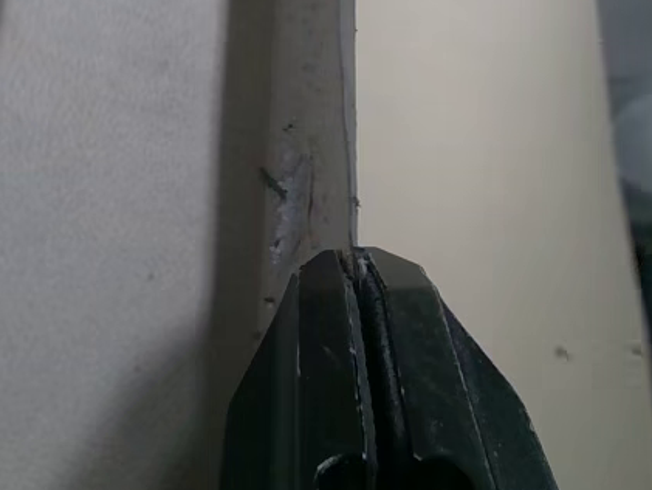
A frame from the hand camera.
the depth at the point at x=109, y=185?
A. 0.062 meters
B. 0.103 meters
B
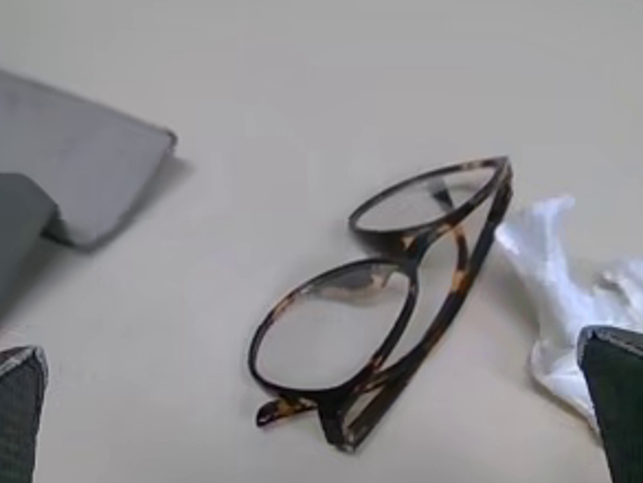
the depth at the point at x=323, y=385?
A. 0.609 meters
B. 0.242 meters
C. 0.152 meters
D. 0.384 meters
B
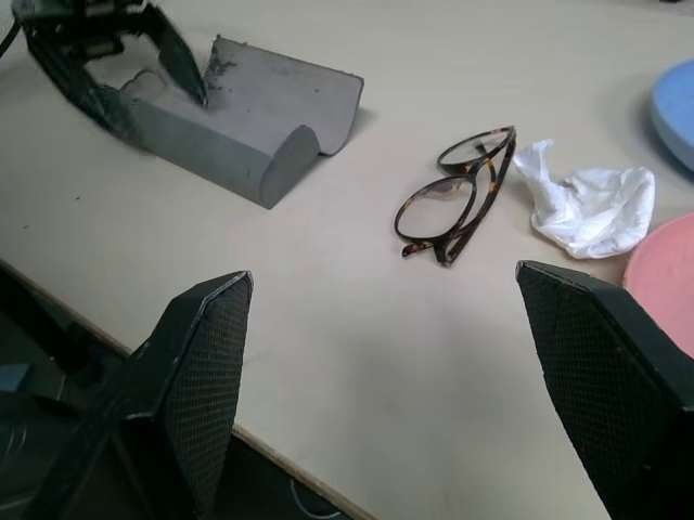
the depth at the point at x=351, y=467?
A. 0.379 meters
B. 0.253 meters
C. 0.566 meters
D. 0.170 meters
D
